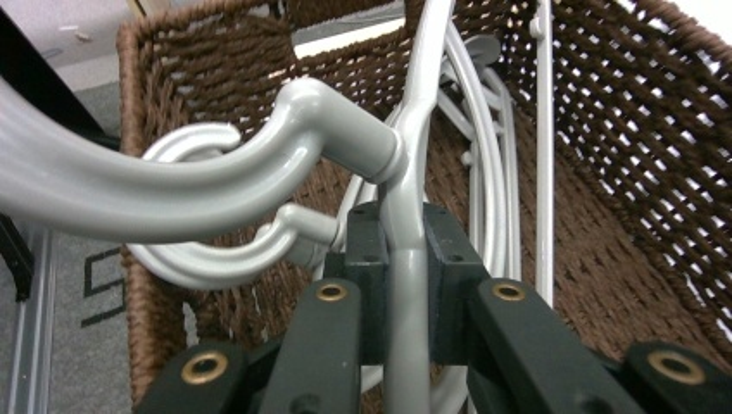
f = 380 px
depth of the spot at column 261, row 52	239 millimetres
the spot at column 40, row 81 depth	970 millimetres
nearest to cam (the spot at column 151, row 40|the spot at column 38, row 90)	The spot at column 151, row 40
